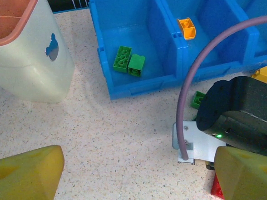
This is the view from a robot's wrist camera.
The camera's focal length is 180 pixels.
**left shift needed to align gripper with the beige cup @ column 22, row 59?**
Yes.

